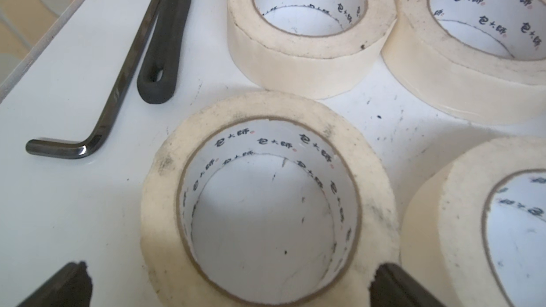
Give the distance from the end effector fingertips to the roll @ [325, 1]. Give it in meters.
Roughly 0.218m.
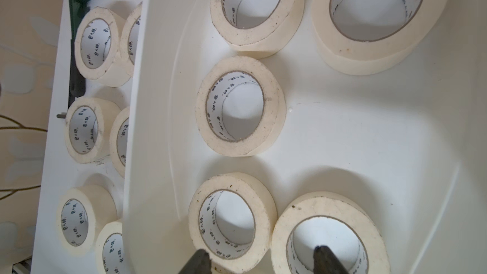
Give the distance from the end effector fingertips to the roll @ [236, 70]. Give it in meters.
Roughly 0.198m.
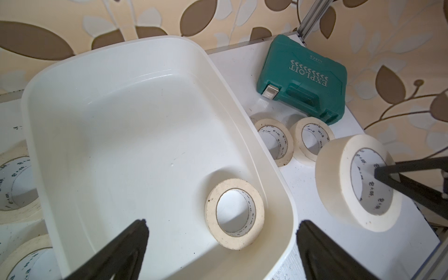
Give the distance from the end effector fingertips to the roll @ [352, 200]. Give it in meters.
Roughly 0.175m.
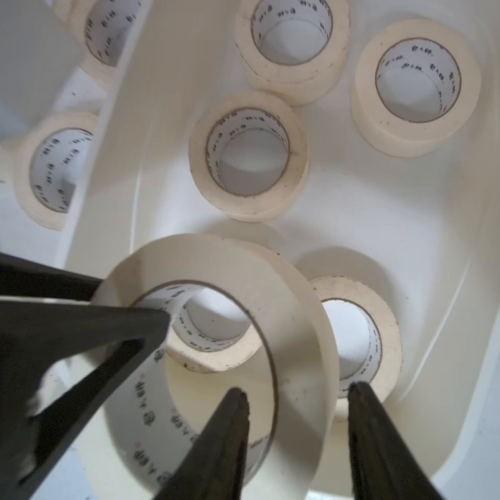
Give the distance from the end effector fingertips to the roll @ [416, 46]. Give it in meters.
Roughly 0.327m.
